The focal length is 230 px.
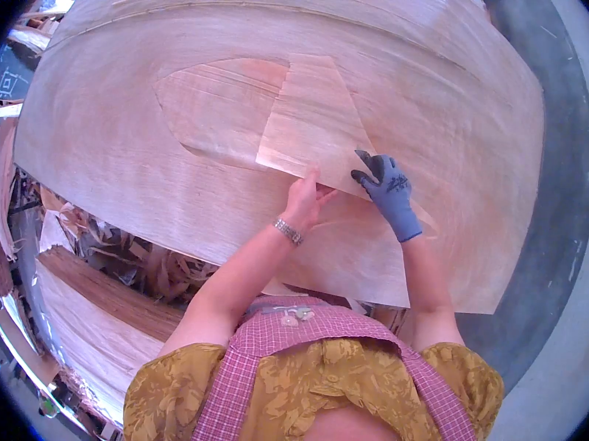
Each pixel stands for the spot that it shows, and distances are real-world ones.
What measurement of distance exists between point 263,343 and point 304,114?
17.38 inches

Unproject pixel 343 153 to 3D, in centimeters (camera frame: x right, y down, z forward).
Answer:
(10.7, -14.6, 47.1)

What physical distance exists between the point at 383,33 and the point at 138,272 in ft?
5.58

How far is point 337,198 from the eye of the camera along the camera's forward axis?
1.674ft

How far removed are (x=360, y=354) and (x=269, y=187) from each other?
1.273ft

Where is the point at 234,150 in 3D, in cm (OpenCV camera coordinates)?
(-13.2, -15.2, 46.6)

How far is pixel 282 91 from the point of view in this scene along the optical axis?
1.458ft

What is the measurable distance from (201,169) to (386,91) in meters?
0.48

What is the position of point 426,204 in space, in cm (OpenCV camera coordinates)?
(35.4, -4.1, 53.5)

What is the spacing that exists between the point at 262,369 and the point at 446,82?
0.79 m

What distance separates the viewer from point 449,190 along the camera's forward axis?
1.751ft

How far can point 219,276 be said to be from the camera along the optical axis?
346 mm

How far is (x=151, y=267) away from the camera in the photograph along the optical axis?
117.7cm

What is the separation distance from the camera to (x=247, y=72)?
0.43 metres

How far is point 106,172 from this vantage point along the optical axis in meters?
0.46

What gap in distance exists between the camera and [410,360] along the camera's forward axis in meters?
0.22

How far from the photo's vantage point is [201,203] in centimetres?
49.1

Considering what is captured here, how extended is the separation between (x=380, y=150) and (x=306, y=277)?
1.194 feet
